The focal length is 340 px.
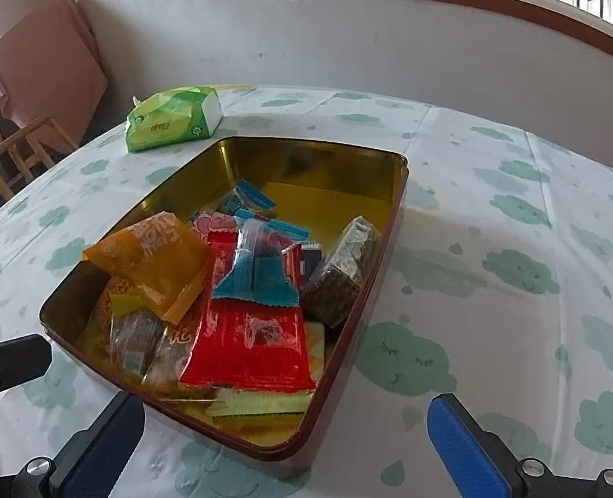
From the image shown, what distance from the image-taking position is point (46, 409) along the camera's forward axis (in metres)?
0.156

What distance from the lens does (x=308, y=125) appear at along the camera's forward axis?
44.9cm

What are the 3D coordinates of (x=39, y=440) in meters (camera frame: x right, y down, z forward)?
(-0.171, 0.116, 0.139)

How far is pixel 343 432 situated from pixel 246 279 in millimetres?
92

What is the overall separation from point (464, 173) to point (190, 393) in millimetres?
335

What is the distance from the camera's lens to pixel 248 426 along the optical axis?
0.499ft

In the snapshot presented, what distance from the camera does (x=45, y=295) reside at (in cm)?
23.8

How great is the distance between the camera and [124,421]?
0.080 meters

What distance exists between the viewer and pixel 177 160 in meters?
0.403

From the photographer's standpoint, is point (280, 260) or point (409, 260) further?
point (409, 260)

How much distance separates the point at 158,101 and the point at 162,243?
36.7 centimetres

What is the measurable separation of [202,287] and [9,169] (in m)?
2.447

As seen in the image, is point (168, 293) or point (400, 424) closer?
point (400, 424)

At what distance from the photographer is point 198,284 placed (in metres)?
0.190

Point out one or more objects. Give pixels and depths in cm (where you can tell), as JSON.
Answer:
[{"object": "green tissue pack", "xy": [174, 117], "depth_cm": 42.5}, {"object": "red packet", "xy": [250, 347], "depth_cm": 15.1}, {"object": "blue-ended packet", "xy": [259, 276], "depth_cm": 16.8}, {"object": "orange bag", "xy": [152, 260], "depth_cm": 17.6}, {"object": "dark clear-wrapped bar", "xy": [343, 271]}]

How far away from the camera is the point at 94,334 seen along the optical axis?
18.7 cm

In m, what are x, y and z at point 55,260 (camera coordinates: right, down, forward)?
(-0.256, 0.002, 0.277)

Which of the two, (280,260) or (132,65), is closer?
(280,260)
